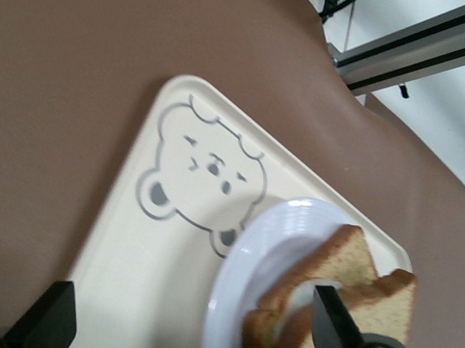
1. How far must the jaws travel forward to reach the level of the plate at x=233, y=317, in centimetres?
11.2 cm.
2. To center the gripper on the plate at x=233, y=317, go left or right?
Right.
